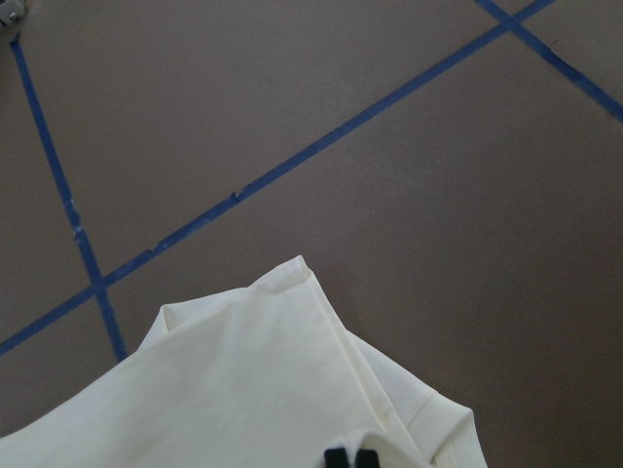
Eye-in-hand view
- depth to point (358, 192) (centimetres): 33.9
- point (129, 254) vs point (323, 392) farther: point (129, 254)
- point (239, 126) distance from viewpoint (centimetres): 39.0
- point (427, 96) observed depth (centimetres): 35.8
- depth at point (473, 25) (centimetres): 37.5
- depth to point (30, 375) (centimetres): 33.9
- distance between point (323, 392) and point (129, 254) (centimetres): 19.3
